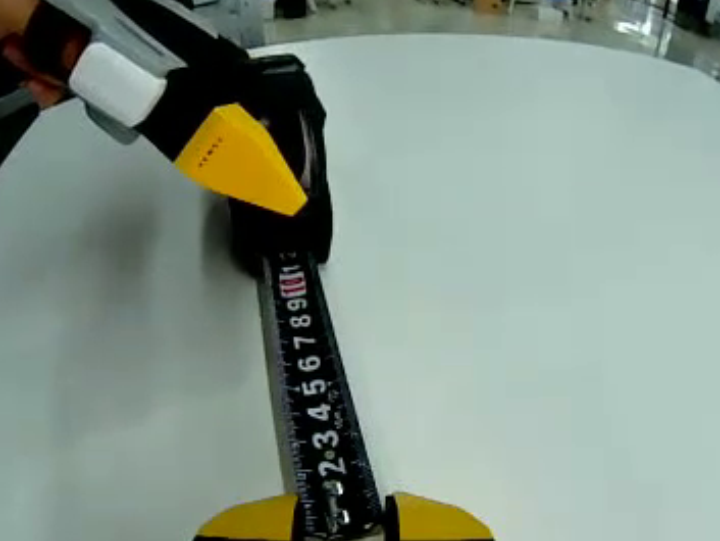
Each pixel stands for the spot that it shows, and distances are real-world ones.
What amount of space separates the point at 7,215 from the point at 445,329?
321 millimetres

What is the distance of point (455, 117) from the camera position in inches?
12.61

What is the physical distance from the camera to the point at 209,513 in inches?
4.85

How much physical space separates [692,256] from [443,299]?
0.579 feet

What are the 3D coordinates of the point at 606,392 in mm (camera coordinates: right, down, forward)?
(103, 50, 154)

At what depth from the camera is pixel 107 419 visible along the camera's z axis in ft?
0.47

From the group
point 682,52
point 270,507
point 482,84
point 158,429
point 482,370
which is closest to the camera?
point 270,507

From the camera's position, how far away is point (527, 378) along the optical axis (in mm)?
161

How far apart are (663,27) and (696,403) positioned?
5.67 metres

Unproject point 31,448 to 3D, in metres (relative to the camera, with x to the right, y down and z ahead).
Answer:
(-0.137, 0.073, 0.131)

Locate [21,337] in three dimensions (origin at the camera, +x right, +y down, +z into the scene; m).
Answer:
(-0.173, 0.033, 0.170)

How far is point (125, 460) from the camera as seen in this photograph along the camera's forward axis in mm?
134

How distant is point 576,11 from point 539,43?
15.105ft

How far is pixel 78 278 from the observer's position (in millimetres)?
199

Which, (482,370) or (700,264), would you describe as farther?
(700,264)

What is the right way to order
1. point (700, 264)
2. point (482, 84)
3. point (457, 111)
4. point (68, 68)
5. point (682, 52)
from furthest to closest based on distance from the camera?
1. point (682, 52)
2. point (482, 84)
3. point (457, 111)
4. point (700, 264)
5. point (68, 68)

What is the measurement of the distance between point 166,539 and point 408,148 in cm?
26.0

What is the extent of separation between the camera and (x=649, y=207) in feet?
0.81

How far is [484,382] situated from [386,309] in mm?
53

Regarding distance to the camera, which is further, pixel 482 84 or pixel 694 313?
pixel 482 84

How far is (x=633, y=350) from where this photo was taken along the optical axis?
0.17m

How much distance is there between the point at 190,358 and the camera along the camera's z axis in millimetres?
167

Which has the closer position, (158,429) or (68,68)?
(68,68)
